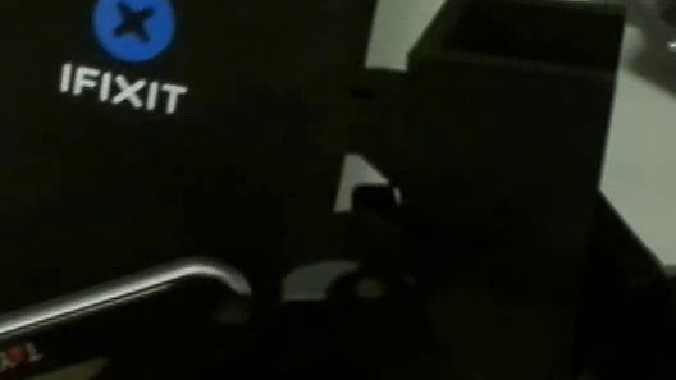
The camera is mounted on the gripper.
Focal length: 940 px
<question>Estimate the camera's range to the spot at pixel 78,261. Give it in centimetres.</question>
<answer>26.5</answer>
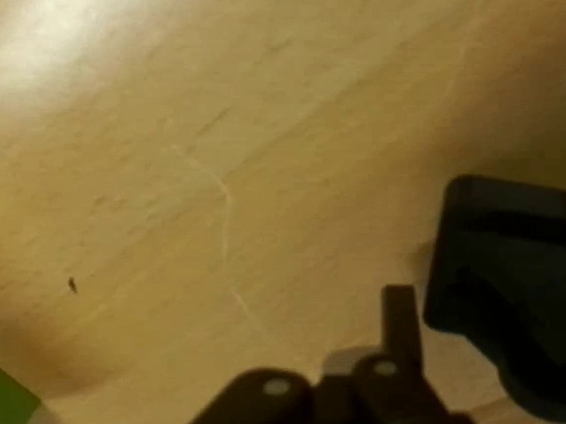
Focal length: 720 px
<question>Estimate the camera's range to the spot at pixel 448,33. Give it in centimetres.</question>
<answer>12.8</answer>
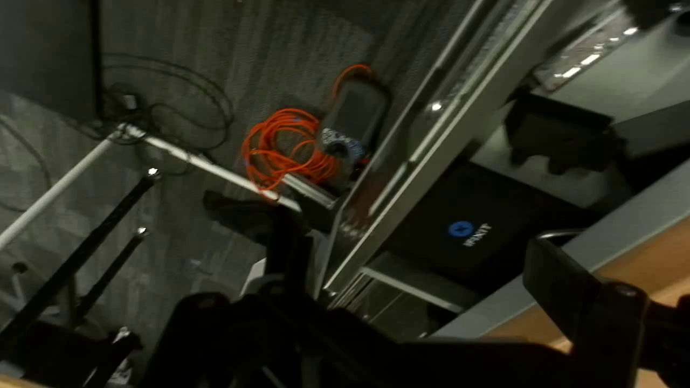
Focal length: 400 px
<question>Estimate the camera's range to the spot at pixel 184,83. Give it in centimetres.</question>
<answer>133.9</answer>
